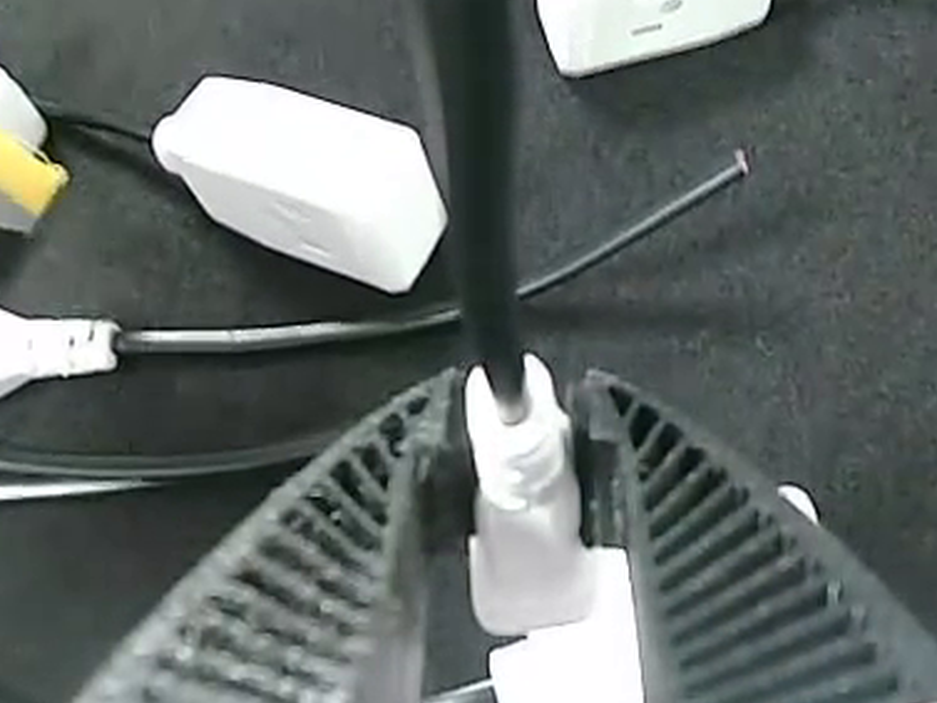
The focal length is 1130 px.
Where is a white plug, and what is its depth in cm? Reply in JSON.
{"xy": [528, 540], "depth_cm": 12.3}
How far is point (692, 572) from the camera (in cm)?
9.9
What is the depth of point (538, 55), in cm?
24.4
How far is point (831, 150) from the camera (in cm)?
22.9
